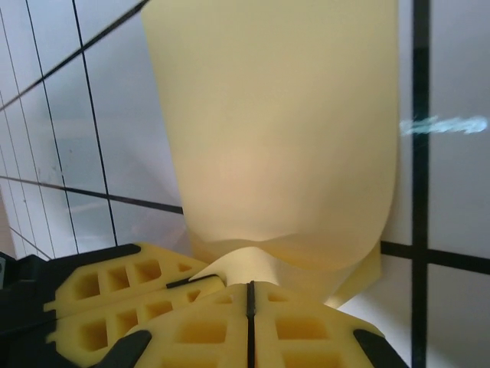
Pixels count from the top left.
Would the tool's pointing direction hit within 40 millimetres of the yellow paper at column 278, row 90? no
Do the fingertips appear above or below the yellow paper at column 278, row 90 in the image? below
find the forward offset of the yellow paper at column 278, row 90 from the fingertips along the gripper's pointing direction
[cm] 3.6
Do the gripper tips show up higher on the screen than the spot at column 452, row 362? yes
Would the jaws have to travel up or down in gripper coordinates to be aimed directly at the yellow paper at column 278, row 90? up
